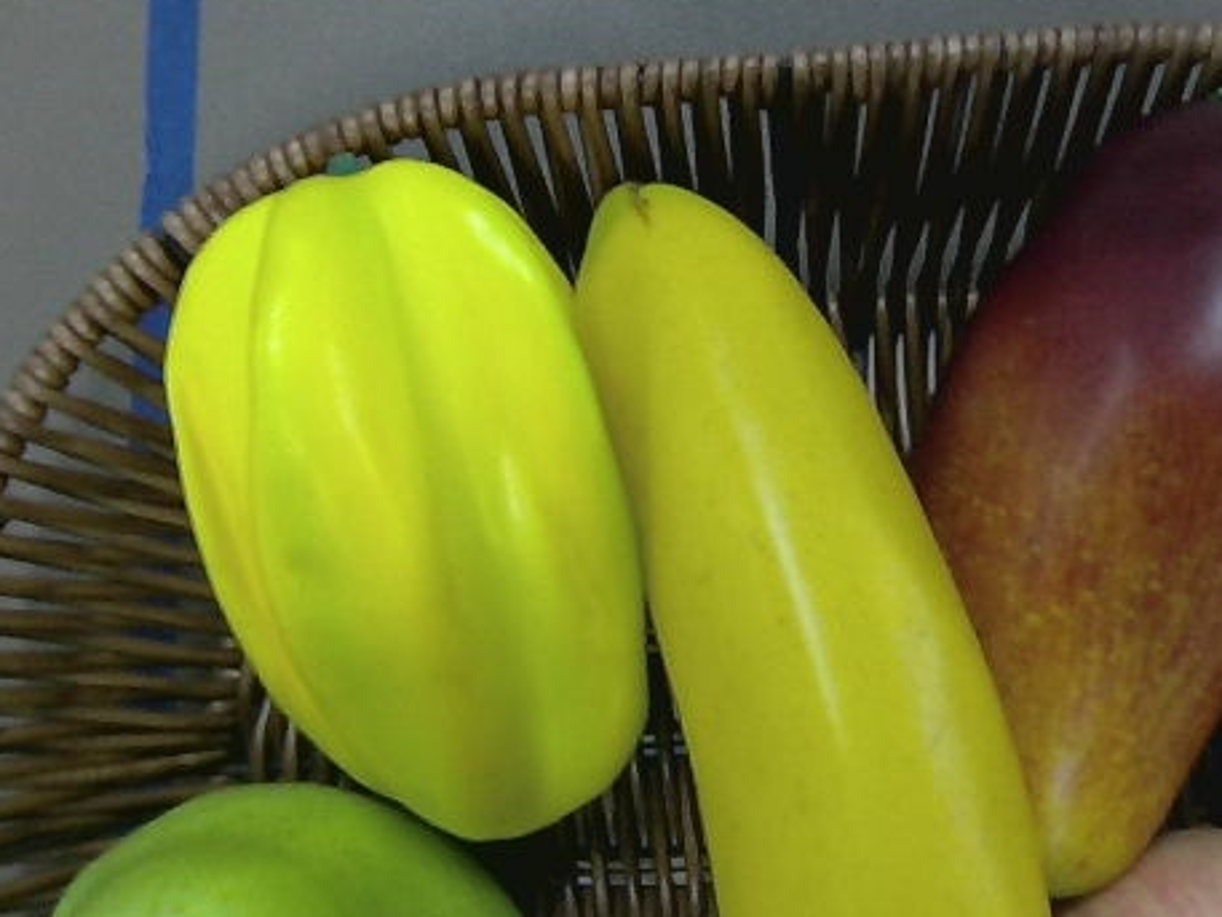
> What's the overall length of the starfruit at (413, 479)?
10.0 cm.
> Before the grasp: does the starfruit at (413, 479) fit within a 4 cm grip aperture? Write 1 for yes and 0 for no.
0
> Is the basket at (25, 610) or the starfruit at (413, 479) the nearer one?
The starfruit.
